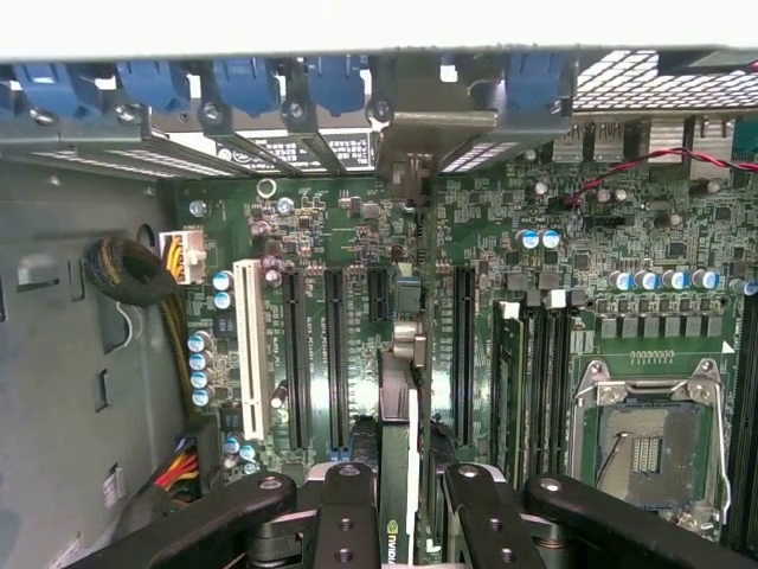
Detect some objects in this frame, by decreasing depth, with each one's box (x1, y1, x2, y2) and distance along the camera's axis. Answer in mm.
- green motherboard: [175, 162, 758, 538]; 230 mm
- silver capacitor: [187, 331, 212, 353]; 222 mm
- white PCI slot: [233, 260, 270, 440]; 220 mm
- black expansion slot: [451, 267, 476, 446]; 220 mm
- black expansion slot: [282, 270, 310, 448]; 219 mm
- black expansion slot: [367, 268, 391, 322]; 219 mm
- black expansion slot: [323, 269, 351, 449]; 217 mm
- silver capacitor: [264, 270, 282, 288]; 216 mm
- white power connector: [159, 230, 207, 284]; 205 mm
- red and black wire: [565, 147, 758, 209]; 199 mm
- black cable bundle: [84, 236, 193, 413]; 164 mm
- blue plastic latch: [116, 60, 191, 114]; 98 mm
- blue plastic latch: [13, 63, 103, 120]; 98 mm
- blue plastic latch: [307, 56, 365, 116]; 98 mm
- blue plastic latch: [505, 52, 565, 111]; 98 mm
- blue plastic latch: [213, 57, 281, 116]; 98 mm

